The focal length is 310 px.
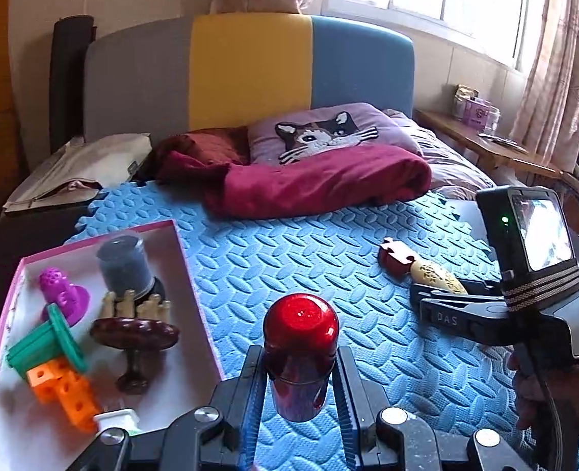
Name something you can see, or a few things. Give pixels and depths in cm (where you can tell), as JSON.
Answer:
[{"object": "pink-rimmed box", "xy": [193, 303]}, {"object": "blue foam mat", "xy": [326, 242], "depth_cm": 35.2}]

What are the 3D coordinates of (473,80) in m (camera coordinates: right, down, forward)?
(0.895, -0.799, 1.221)

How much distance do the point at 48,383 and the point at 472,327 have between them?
294 millimetres

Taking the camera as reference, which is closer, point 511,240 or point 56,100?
point 511,240

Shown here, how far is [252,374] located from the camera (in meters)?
0.093

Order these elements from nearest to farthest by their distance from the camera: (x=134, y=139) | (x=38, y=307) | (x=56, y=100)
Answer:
(x=38, y=307) → (x=134, y=139) → (x=56, y=100)

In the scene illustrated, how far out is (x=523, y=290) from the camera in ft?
0.478

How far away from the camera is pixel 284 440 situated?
168mm

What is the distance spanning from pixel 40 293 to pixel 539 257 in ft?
1.400

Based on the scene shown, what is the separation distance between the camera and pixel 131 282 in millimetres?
219

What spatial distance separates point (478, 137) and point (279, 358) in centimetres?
124.6

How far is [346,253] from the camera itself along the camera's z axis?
0.339 meters

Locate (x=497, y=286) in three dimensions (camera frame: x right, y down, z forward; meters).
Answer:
(0.191, 0.041, 0.239)

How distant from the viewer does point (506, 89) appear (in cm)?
124.1

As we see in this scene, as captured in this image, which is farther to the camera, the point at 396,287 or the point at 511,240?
the point at 396,287

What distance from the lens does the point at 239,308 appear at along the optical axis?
262 mm

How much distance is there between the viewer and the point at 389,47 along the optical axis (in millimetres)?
888
